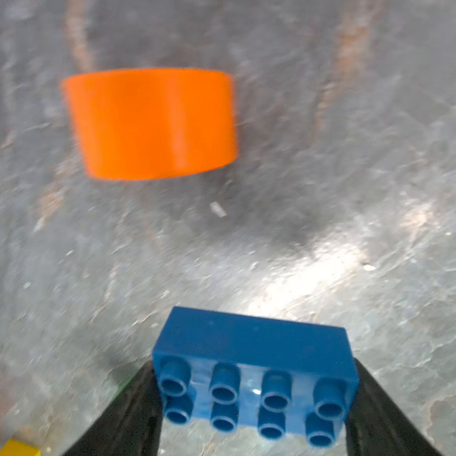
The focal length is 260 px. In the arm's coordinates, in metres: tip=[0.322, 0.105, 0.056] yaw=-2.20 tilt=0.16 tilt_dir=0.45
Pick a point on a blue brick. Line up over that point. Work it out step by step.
Blue brick: at (251, 339)
Going straight down, the gripper lands at: (253, 373)
Error right in the image ≈ -0.001 m
Error up in the image ≈ 0.019 m
Image right, in the arm's axes = (cos(yaw), sin(yaw)) = (cos(-2.20), sin(-2.20)) = (-0.589, -0.808)
Image up, in the arm's axes = (-sin(yaw), cos(yaw)) = (0.808, -0.589)
Move = error right × image right + error up × image up = -0.001 × (-0.589, -0.808) + 0.019 × (0.808, -0.589) = (0.016, -0.010) m
Target = tip + move = (0.322, 0.105) + (0.016, -0.010) = (0.338, 0.095) m
Length of the move = √(0.016² + (-0.010)²) = 0.019 m
Lined up before moving (within 0.02 m)? 0.019 < 0.02, so yes
